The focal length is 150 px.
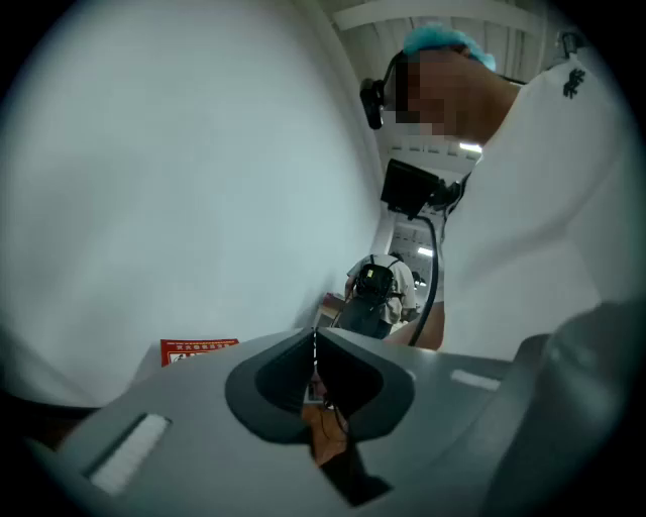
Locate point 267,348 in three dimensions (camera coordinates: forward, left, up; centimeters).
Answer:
(7.5, 3.1, -5.1)

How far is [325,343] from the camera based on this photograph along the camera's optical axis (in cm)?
9.3

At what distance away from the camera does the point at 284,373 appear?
0.072 m

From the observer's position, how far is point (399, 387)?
4.3 centimetres

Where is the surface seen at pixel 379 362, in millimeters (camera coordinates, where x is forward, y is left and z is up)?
(60, -26, -49)

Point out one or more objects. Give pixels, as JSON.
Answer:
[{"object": "backpack", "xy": [377, 293]}, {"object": "box", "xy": [199, 350]}]

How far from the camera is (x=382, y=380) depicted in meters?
0.050

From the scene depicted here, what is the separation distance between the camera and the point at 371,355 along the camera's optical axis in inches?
2.59

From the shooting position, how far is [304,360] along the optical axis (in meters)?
0.091

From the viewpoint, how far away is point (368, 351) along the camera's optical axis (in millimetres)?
70

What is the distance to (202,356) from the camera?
5.8 centimetres
